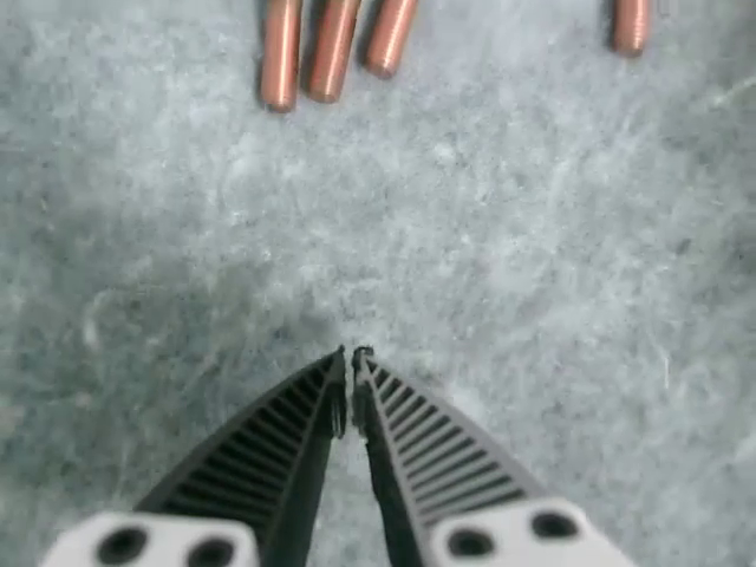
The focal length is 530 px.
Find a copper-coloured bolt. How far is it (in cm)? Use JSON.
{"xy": [631, 17], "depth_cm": 15.8}
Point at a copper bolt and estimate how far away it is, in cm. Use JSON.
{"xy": [277, 93], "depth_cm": 14.0}
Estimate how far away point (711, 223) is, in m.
0.152
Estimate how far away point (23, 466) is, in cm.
12.4
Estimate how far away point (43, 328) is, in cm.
13.0
